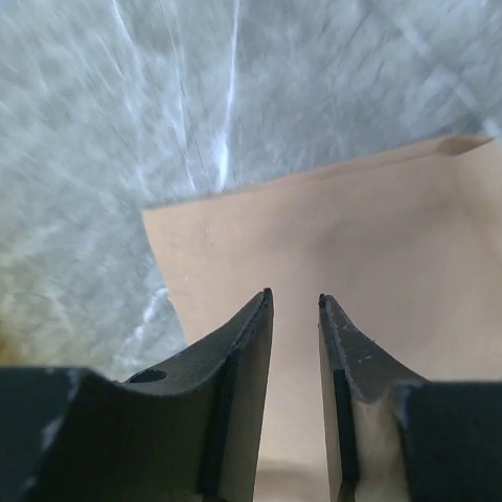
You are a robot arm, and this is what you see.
Relative to the jaws, the side-to-side position of the tan cloth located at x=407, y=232 is 2 inches to the right.
The gripper's remaining advance to be level with the tan cloth is 2 inches.
